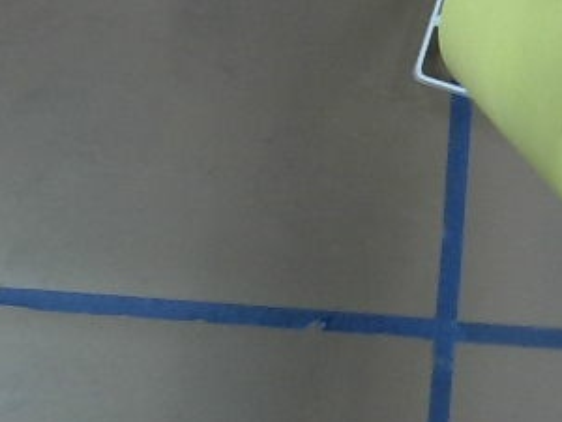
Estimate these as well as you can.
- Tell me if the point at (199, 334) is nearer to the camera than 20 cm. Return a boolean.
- false
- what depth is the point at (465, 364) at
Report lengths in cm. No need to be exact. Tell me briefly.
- Roughly 41 cm from the viewpoint.
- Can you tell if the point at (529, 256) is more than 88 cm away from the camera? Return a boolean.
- false
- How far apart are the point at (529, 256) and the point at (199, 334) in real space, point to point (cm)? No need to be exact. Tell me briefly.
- Close to 16 cm.
